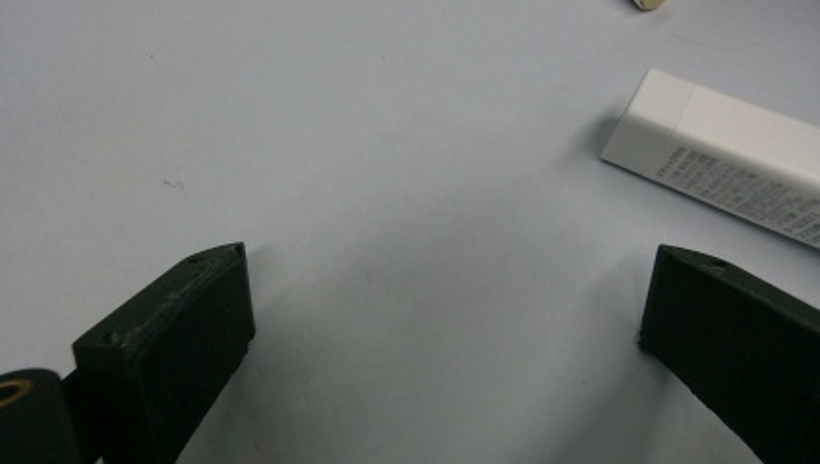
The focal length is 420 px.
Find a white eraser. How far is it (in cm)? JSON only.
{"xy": [716, 147], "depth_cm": 9.8}
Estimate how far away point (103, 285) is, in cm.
10.6
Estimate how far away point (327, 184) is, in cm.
11.7
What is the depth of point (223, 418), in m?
0.092
